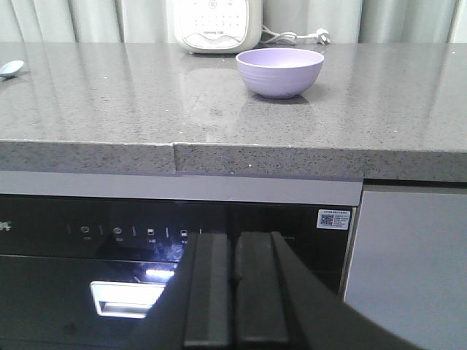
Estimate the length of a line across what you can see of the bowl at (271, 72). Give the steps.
True size ≈ 11.5 cm
Edge pixels: (240, 72), (318, 72)
Size in pixels = 318 - 240 = 78 px
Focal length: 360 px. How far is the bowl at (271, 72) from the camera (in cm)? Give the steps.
Depth = focal length * true size / size in pixels = 360 * 11.5 / 78 = 53.1 cm
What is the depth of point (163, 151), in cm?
43.2
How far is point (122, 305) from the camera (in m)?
0.589
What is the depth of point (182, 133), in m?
0.454
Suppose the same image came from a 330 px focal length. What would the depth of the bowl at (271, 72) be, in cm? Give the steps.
Depth = focal length * true size / size in pixels = 330 * 11.5 / 78 = 48.7 cm
